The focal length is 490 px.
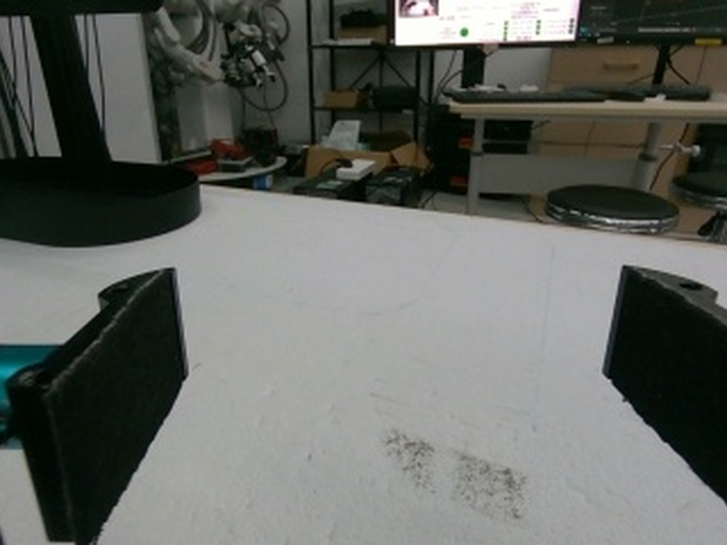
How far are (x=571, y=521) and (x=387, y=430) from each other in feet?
0.241

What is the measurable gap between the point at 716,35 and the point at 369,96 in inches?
79.59

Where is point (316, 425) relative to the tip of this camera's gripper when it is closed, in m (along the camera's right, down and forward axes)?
(-0.024, 0.056, 0.095)

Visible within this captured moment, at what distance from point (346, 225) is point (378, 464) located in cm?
28.8

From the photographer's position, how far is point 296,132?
11.382ft

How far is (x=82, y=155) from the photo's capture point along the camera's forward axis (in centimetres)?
54.4

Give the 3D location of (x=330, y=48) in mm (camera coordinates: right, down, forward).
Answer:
(-212, -1420, 3115)

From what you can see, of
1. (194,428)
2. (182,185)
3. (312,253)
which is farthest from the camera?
(182,185)

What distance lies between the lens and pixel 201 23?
8.735 ft

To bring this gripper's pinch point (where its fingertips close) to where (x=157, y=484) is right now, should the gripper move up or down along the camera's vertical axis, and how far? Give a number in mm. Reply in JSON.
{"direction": "down", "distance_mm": 69}

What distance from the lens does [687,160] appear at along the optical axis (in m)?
2.269

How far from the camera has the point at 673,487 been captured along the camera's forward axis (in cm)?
18.4

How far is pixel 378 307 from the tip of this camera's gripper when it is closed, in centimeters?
19.4

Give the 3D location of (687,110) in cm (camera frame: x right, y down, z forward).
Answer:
(85.1, -42.8, 133.0)

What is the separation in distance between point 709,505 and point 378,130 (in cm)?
327.5

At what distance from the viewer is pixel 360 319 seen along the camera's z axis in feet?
0.964

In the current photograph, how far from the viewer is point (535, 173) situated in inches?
74.62

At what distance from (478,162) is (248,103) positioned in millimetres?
2194

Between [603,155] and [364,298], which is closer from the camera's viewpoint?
[364,298]

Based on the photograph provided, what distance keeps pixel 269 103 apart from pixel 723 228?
2.824m

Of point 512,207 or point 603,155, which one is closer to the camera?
point 512,207

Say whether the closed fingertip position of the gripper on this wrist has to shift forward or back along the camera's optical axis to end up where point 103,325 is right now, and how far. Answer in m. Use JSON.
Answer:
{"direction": "back", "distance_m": 0.042}

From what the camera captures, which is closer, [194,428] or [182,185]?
[194,428]

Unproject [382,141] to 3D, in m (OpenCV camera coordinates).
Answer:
(0.110, -0.771, 2.920)

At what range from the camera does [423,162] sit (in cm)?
291.3

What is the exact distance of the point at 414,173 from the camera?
201.4 cm

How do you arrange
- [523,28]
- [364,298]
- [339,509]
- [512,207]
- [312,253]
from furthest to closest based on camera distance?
[512,207] → [523,28] → [312,253] → [364,298] → [339,509]
